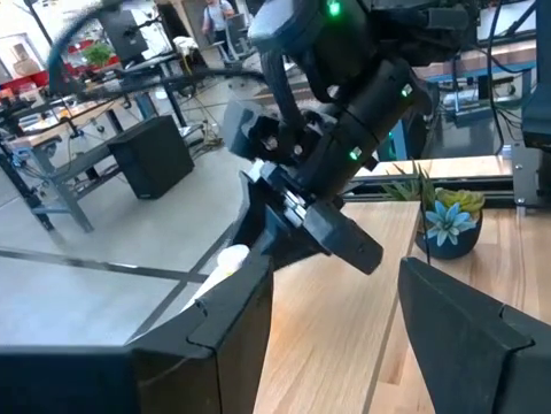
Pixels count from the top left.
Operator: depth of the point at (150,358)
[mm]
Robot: 38
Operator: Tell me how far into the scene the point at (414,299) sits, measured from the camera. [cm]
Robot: 9.1
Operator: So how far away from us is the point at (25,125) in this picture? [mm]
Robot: 3381
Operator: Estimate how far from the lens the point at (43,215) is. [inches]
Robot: 152.6
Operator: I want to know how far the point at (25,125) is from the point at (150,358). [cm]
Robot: 402.3
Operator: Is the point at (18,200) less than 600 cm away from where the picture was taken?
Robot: Yep.
